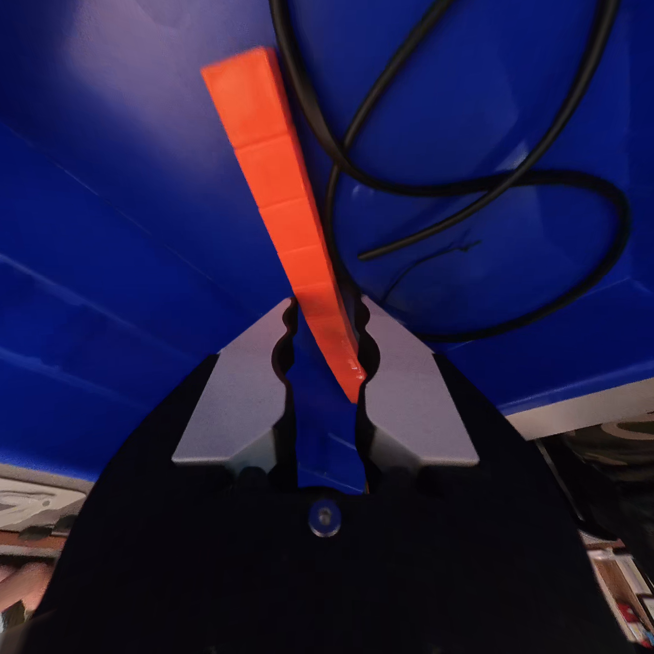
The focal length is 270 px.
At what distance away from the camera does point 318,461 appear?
17.0 centimetres

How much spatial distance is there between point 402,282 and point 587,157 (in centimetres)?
8.9

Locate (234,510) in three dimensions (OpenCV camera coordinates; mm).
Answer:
(-17, 33, 50)

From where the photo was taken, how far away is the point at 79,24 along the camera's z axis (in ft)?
0.282

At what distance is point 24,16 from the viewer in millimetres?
85

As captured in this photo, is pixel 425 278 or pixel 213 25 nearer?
pixel 213 25

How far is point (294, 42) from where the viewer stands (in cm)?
8.5

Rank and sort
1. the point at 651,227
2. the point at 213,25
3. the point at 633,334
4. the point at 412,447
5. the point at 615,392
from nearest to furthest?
the point at 412,447, the point at 213,25, the point at 651,227, the point at 633,334, the point at 615,392

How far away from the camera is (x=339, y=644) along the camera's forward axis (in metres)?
0.037

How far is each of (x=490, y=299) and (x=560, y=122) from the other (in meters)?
0.093

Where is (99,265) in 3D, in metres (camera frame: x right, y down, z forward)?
(-0.094, -0.025, 0.114)

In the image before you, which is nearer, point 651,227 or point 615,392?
point 651,227

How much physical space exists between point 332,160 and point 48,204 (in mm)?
112

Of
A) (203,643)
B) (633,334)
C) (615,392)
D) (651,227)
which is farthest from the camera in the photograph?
(615,392)

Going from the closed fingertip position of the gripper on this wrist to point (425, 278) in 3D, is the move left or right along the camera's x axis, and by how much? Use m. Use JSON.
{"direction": "right", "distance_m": 0.056}

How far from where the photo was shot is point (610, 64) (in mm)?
92

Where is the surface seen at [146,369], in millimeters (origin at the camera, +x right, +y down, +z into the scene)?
(-75, 18, 115)

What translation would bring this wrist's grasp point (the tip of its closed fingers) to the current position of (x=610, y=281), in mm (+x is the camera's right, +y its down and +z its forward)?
(161, -11, 4)

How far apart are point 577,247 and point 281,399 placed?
0.167 meters

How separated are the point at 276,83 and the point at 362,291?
10.2cm

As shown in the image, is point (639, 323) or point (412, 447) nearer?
point (412, 447)

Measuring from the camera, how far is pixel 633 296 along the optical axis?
149 mm

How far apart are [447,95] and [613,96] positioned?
5.9cm

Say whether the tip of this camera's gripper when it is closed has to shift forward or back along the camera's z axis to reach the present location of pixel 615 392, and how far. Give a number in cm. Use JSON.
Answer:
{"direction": "forward", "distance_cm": 9.5}

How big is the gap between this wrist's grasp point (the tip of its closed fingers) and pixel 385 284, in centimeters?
3.6

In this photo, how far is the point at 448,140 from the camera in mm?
108

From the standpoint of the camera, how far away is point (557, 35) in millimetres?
88
